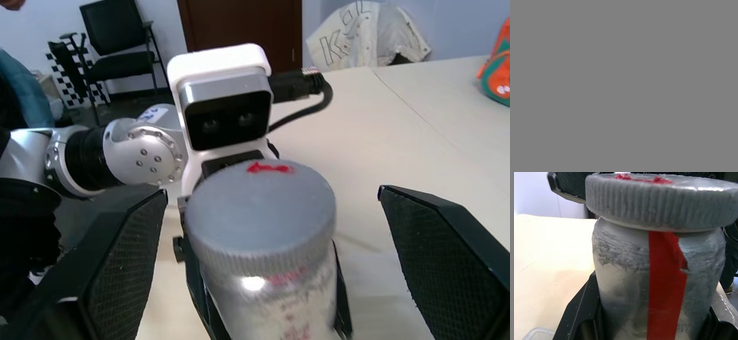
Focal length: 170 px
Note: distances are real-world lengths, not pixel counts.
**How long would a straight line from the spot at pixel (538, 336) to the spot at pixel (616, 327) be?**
Approximately 173 mm

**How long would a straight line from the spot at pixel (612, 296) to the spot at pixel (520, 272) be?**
Approximately 331 mm

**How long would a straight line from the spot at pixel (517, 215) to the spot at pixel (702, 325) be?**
Approximately 908 mm

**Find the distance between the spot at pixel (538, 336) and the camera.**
Approximately 188 mm

